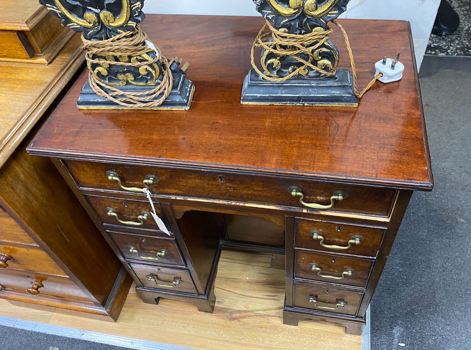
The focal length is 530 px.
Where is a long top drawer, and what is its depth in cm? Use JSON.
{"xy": [232, 186], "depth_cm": 99.8}
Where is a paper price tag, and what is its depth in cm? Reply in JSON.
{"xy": [155, 214], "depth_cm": 111.3}
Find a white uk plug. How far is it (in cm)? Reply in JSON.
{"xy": [389, 69], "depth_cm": 103.3}
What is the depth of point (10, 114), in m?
1.09
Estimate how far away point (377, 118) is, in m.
0.98
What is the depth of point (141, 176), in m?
1.03
